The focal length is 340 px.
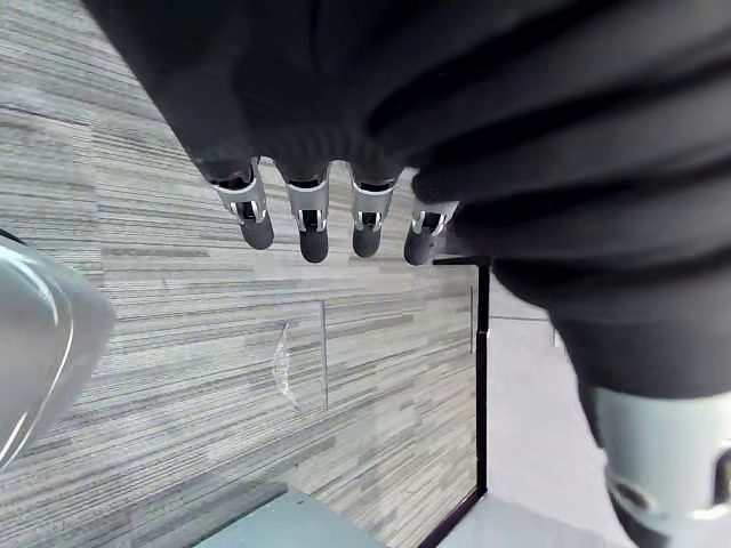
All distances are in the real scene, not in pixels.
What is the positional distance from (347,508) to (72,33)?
125.5cm

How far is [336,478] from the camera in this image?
39.77 inches

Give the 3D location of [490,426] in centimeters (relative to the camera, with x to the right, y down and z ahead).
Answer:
(54.9, 65.7, 162.8)

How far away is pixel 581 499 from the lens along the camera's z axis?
137.0 cm

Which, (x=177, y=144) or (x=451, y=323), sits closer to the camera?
(x=177, y=144)

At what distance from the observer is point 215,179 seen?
105mm

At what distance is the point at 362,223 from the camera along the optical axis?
0.15m

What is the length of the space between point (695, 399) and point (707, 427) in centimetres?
1.3

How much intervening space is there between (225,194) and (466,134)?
8.5cm

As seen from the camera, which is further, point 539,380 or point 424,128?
point 539,380

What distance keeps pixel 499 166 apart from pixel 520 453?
1.77 metres

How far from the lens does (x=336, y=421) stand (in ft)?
3.25

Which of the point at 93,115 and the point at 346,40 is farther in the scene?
the point at 93,115

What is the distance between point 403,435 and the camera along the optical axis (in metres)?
1.26

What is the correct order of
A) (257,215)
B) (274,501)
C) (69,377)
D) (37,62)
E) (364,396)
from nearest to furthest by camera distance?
1. (257,215)
2. (69,377)
3. (37,62)
4. (274,501)
5. (364,396)

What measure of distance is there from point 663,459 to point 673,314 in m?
0.06

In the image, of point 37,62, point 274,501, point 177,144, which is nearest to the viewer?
point 37,62

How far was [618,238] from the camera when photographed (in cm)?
7.9

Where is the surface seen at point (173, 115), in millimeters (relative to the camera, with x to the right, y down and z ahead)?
(-45, -39, 77)

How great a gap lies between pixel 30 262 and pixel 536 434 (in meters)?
1.70

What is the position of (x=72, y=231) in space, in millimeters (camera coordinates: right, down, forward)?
(-468, -88, 531)

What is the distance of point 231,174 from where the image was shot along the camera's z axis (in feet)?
0.34

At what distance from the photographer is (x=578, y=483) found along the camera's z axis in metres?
1.38
